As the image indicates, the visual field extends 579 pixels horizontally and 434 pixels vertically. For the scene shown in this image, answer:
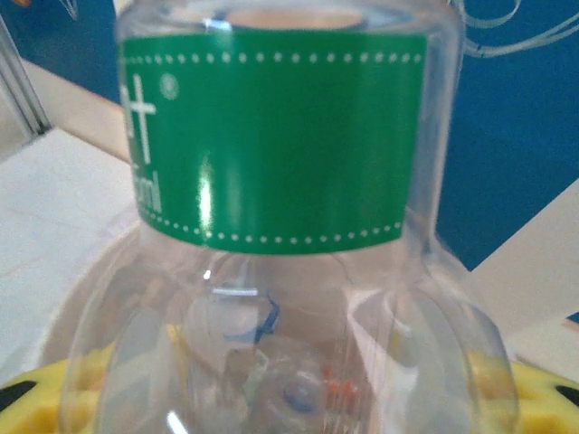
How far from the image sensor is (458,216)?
0.41 metres

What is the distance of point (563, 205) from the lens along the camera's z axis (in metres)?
0.35

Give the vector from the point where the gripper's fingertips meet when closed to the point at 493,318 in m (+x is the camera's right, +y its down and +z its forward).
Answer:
(0.294, 0.113, 0.413)

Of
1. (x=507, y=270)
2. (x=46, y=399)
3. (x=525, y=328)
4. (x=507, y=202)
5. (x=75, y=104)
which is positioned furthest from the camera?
(x=75, y=104)

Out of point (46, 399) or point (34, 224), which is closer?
point (46, 399)

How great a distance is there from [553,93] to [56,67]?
2.196 ft

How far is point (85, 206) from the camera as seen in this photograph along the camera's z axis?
591 mm

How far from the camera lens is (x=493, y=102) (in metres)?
0.31

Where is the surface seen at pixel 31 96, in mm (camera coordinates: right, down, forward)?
(-475, -224, 652)

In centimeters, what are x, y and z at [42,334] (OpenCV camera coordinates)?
(-32.3, 15.5, 46.2)

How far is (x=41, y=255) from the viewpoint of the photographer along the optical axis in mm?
528

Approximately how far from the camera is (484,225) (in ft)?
1.33

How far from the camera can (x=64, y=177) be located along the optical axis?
620 millimetres

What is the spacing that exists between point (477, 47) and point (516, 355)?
47.6 cm

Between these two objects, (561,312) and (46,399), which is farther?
(561,312)

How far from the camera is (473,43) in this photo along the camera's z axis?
0.949 ft

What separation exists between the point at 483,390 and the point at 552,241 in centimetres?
40.4

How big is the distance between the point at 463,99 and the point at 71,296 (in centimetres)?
54.4

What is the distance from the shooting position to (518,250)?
1.333ft

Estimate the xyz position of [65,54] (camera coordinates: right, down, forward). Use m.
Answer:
(-0.339, -0.248, 0.537)

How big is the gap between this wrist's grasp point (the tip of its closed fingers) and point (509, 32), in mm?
304

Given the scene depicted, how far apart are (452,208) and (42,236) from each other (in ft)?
1.94

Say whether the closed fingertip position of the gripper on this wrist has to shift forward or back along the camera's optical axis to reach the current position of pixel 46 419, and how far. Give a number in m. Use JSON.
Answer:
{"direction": "back", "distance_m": 0.040}

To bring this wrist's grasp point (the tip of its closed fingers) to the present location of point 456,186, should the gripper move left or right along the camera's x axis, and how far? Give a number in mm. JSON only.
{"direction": "right", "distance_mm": 183}

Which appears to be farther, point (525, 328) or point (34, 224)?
point (34, 224)

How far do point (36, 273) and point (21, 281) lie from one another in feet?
0.07

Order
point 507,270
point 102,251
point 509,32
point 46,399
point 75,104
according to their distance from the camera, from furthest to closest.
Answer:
point 75,104
point 102,251
point 507,270
point 509,32
point 46,399
